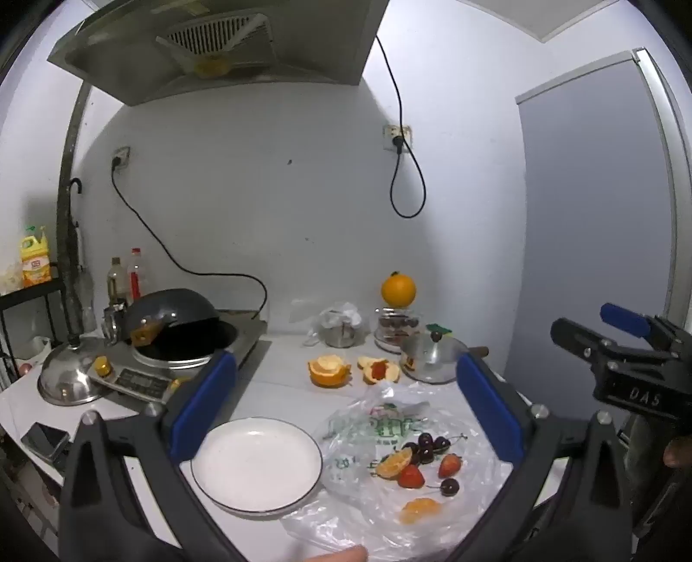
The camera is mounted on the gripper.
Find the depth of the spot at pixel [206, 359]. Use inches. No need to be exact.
17 in, roughly.
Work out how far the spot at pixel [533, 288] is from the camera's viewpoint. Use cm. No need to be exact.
About 62 cm from the camera.
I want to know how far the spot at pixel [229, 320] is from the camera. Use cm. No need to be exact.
It's 66 cm away.
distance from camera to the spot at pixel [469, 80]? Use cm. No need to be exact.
73 cm, roughly.
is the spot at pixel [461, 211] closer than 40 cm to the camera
No.
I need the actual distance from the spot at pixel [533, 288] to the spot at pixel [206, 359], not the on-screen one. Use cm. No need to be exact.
I get 83 cm.
